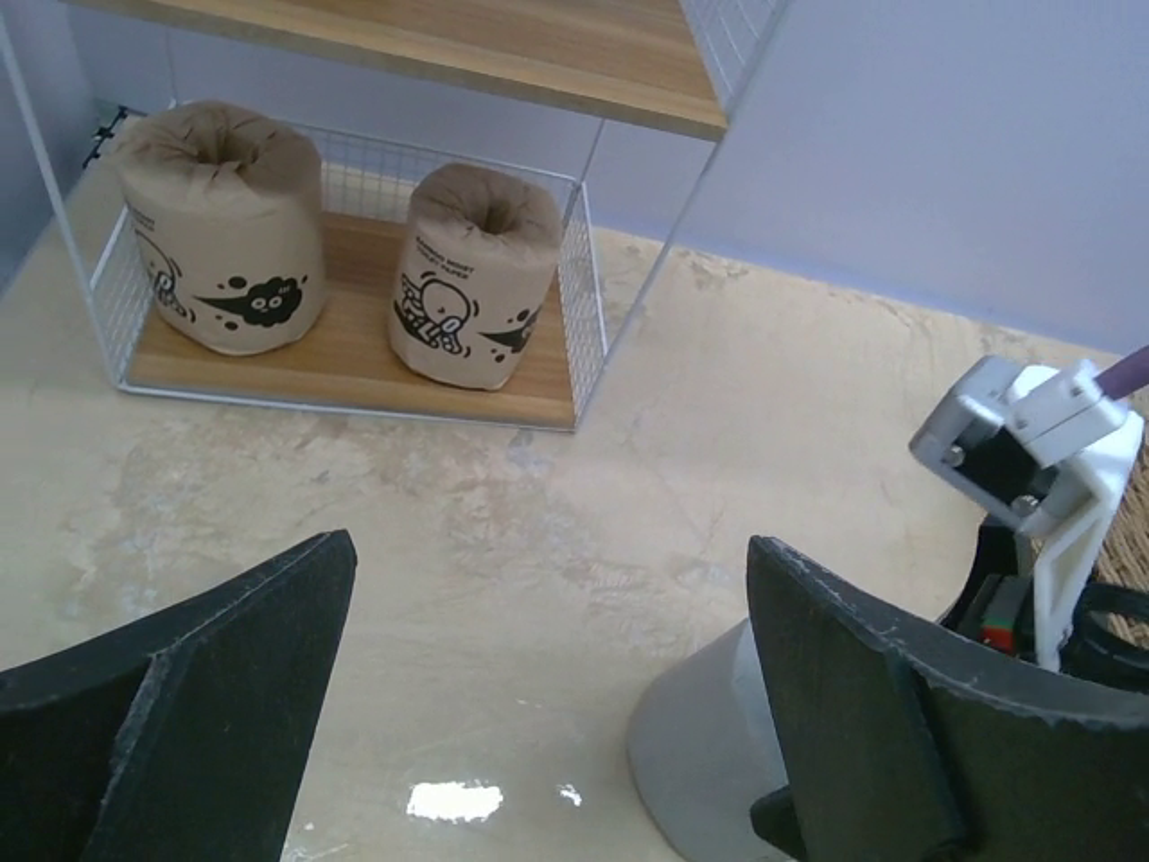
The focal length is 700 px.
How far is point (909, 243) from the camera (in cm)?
71.8
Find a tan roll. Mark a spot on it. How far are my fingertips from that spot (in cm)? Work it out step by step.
Where the fingertips would meet: at (547, 552), depth: about 14.8 cm
Tan roll: at (221, 180), depth: about 37.0 cm
Ahead = object depth - fingertip depth = 37.0 - 14.8 = 22.2 cm
Right of the fingertips: about -18.6 cm
Down from the fingertips: about -16.1 cm
Straight-line distance = sqrt(ahead^2 + right^2 + down^2) = sqrt(22.2^2 + (-18.6)^2 + (-16.1)^2) = 33.1 cm
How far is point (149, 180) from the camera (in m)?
0.364
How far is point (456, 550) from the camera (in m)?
0.437
